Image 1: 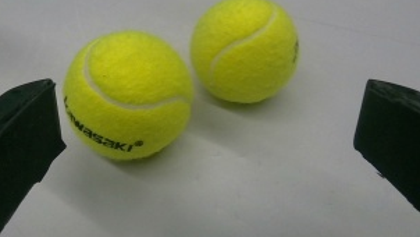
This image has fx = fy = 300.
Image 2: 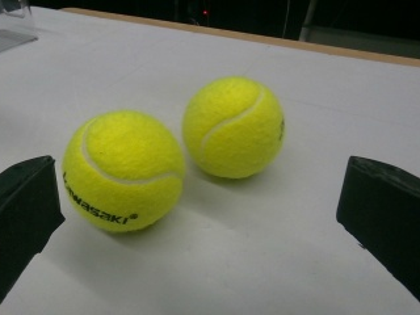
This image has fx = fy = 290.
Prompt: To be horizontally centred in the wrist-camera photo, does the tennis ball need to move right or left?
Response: right

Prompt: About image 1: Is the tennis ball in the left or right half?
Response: left

